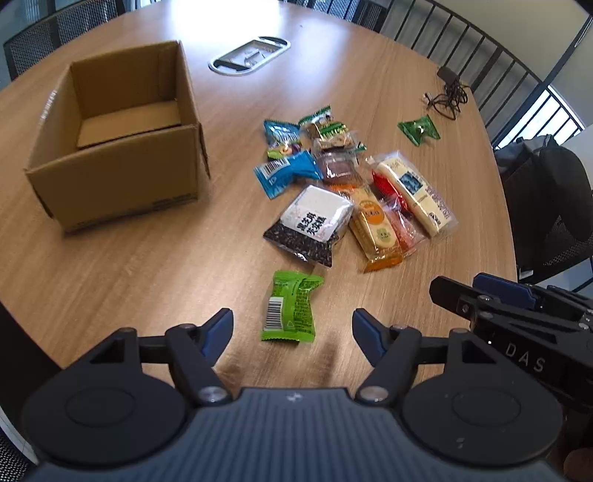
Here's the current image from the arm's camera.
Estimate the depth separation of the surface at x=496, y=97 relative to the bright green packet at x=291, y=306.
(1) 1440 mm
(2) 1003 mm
(2)
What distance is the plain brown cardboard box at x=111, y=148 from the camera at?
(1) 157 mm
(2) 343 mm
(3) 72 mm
(1)
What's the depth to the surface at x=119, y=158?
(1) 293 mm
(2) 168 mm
(2)
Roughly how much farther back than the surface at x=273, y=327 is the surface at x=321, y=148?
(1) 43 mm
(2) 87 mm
(2)
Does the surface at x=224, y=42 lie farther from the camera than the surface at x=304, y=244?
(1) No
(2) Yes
(2)
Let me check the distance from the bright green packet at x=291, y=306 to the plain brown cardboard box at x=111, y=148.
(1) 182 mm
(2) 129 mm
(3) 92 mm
(1)
